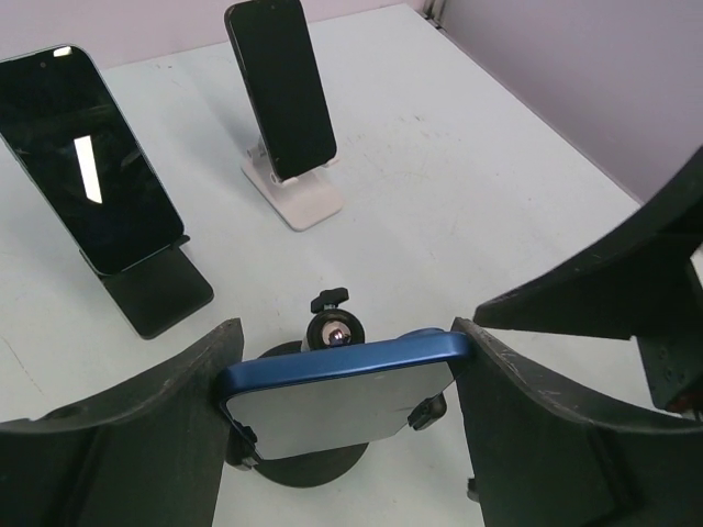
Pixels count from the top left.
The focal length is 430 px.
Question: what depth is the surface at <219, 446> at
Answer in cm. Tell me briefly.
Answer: The distance from the camera to the surface at <219, 446> is 11.4 centimeters.

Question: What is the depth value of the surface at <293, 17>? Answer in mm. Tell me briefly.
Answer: The distance between the lens and the surface at <293, 17> is 361 millimeters.

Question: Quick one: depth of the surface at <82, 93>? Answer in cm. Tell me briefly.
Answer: Looking through the camera, the surface at <82, 93> is about 28.1 centimeters away.

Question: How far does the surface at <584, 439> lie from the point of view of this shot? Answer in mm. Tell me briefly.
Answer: In camera coordinates, the surface at <584, 439> has a depth of 63 millimeters.

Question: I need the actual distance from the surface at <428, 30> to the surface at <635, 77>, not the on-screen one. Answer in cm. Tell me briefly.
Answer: Measured point to point, the surface at <428, 30> and the surface at <635, 77> are 30.9 centimeters apart.

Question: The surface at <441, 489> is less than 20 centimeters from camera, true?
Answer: no

